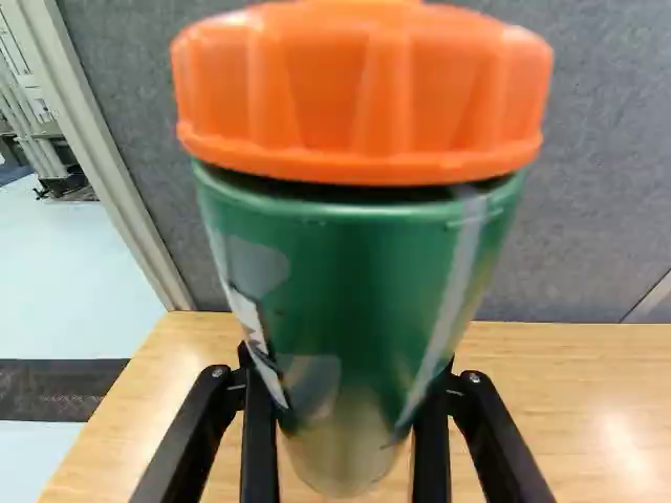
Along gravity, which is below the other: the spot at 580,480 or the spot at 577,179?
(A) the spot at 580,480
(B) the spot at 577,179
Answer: A
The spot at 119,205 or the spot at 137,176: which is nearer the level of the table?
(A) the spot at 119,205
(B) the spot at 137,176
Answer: A
